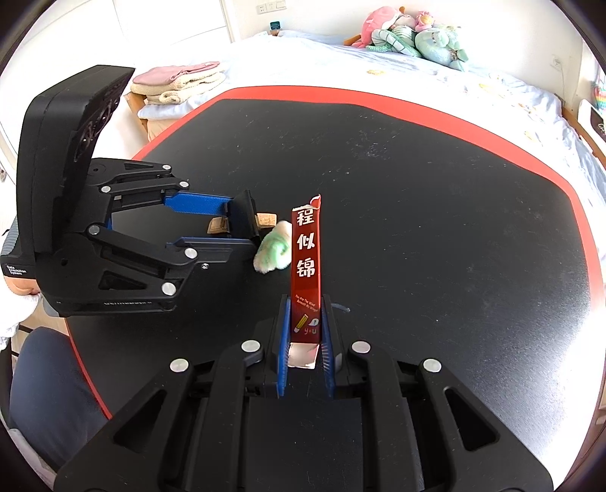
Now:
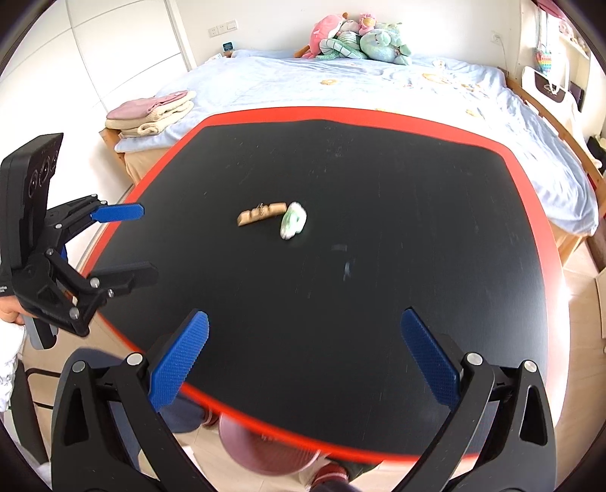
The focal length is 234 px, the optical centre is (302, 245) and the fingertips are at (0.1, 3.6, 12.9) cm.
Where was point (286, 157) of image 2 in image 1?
[301, 146]
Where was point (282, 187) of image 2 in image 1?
[281, 186]
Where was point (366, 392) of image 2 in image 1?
out of view
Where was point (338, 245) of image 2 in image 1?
[338, 304]
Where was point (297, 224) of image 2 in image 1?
[280, 258]
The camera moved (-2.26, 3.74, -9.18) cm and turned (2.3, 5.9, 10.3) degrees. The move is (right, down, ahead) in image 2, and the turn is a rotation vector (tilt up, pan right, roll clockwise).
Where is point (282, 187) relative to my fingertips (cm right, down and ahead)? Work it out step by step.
In image 1: (281, 186)
Lens distortion: small
With the camera's turn undone = (281, 186) rotated by (-2.3, -5.9, -10.3) degrees = (247, 202)
Shift in x = 247 - 282 = -35 px
Pixels from centre = 247 - 302 = -55 px
Depth = (focal length * move right - pixels from centre * move ahead) / shift = (234 * (-2.26) - (-55) * (-9.18)) / (-35) = (-528.84 - 504.9) / (-35) = -1033.74 / (-35) = 29.5 cm
Right of the camera ~ -2.6 cm
Down from the camera ~ -7.5 cm
Offset = (right, down, depth) - fingertips = (-2.6, -7.5, 29.5) - (0.1, 3.6, 12.9) = (-2.7, -11.1, 16.6) cm
If I closed now, would that point be between the fingertips? no
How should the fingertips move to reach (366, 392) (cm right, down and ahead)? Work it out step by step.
In image 1: out of view, so can't triangulate
Depth by eye ~ 15.5 cm
Right of the camera ~ 5.1 cm
Down from the camera ~ 11.7 cm
Offset = (right, down, depth) - fingertips = (5.1, 11.7, 15.5) - (0.1, 3.6, 12.9) = (5.0, 8.1, 2.6) cm
If I closed now, would that point be between the fingertips? no
